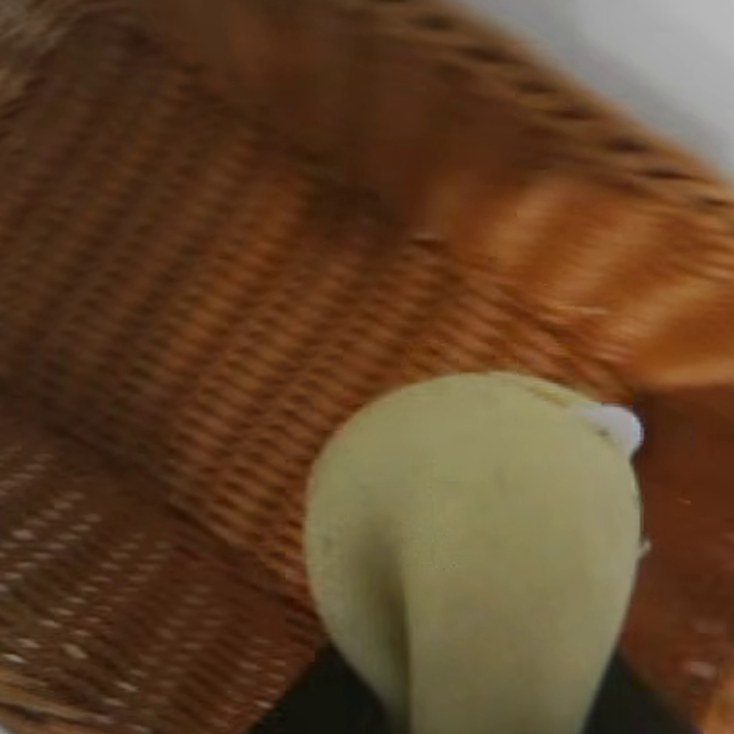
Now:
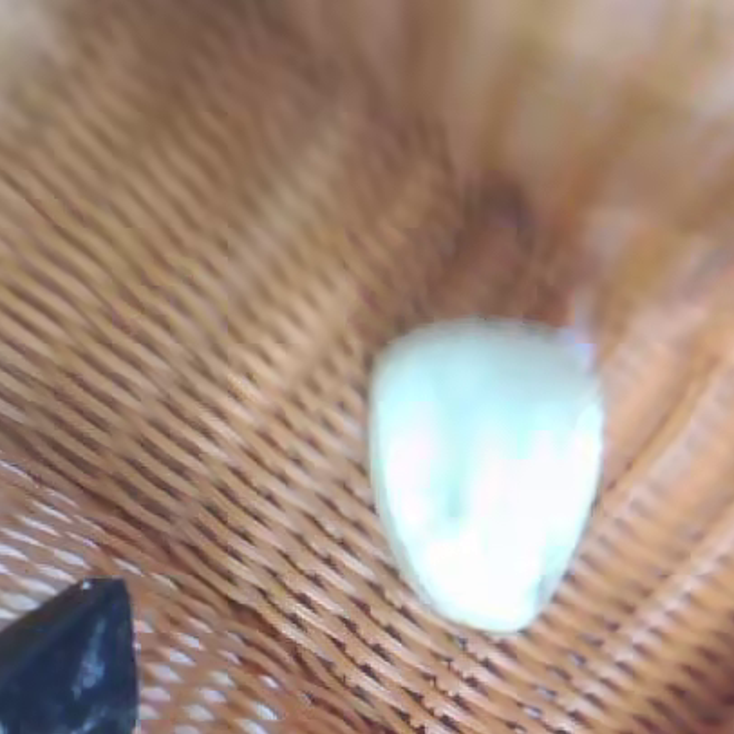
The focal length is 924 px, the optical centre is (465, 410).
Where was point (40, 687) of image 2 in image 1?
on the gripper
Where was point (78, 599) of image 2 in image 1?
on the gripper
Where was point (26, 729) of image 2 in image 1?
on the gripper
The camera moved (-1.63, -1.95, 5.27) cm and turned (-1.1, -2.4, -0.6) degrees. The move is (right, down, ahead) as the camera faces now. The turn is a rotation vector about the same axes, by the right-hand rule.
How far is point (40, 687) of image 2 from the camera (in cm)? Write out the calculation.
In image 1: it moves with the camera, so can't triangulate
Estimated depth ≈ 9.7 cm
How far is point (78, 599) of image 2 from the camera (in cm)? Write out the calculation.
In image 1: it moves with the camera, so can't triangulate
Estimated depth ≈ 10.9 cm
